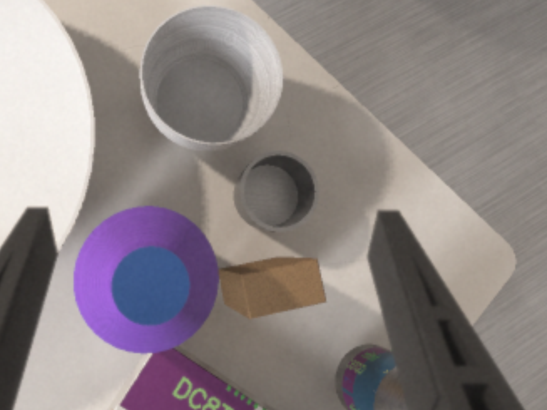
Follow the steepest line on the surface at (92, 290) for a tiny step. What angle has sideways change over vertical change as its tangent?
30 degrees.
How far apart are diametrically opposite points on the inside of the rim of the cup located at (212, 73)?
3 in.
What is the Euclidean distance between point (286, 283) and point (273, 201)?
4 in.
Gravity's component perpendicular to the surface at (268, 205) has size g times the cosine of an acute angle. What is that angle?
0 degrees.
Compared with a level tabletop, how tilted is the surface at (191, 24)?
86 degrees.
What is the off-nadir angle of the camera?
14 degrees.
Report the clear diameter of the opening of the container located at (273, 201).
2 in.
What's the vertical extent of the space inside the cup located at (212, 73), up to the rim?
3 in.
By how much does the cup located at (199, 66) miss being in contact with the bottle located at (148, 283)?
2 in.
